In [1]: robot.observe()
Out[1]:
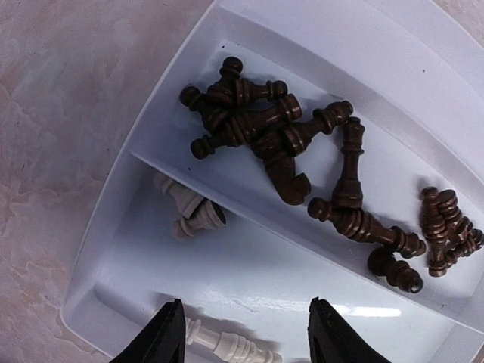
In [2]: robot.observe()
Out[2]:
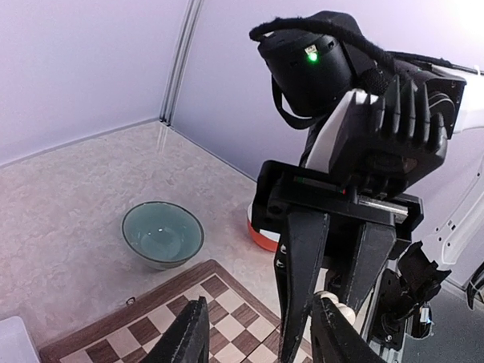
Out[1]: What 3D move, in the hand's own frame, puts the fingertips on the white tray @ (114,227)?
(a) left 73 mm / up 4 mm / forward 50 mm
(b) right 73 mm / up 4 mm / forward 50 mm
(a)
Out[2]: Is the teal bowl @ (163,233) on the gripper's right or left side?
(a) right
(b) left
(b)
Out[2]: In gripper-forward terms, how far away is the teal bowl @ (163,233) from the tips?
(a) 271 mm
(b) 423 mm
(a)
